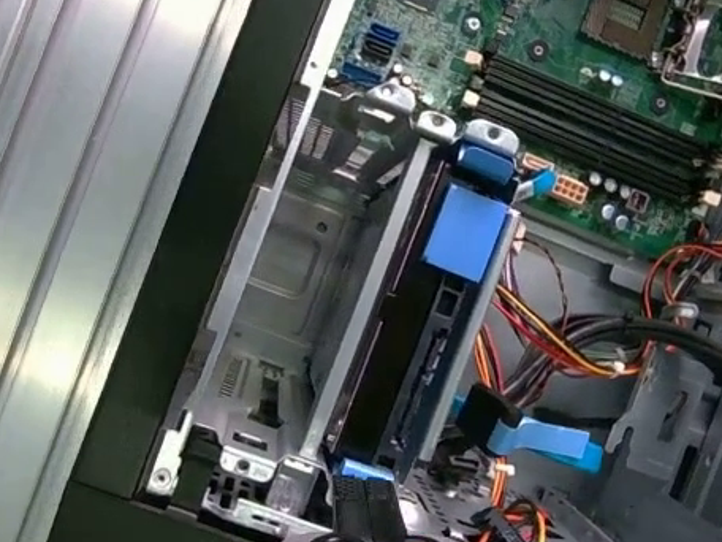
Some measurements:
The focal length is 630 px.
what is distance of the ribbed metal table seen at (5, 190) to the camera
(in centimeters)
The ribbed metal table seen at (5, 190) sits about 33.5 cm away.

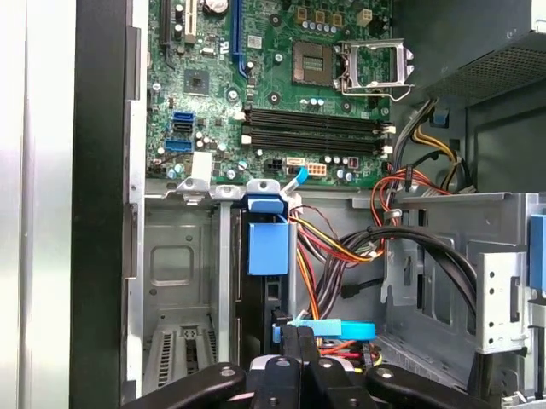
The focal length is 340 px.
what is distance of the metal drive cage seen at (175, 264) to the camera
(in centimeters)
The metal drive cage seen at (175, 264) sits about 31.1 cm away.

